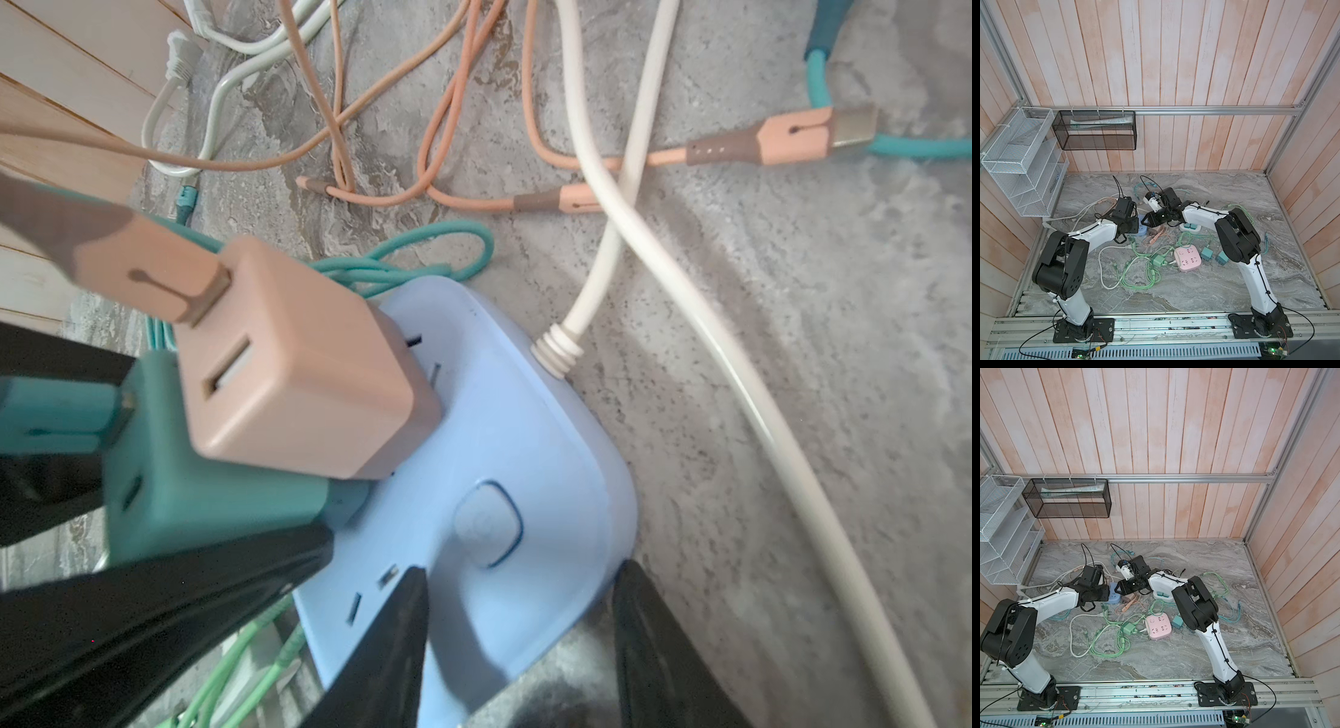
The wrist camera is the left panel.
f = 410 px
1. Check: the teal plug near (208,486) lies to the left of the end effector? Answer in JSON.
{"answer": true}
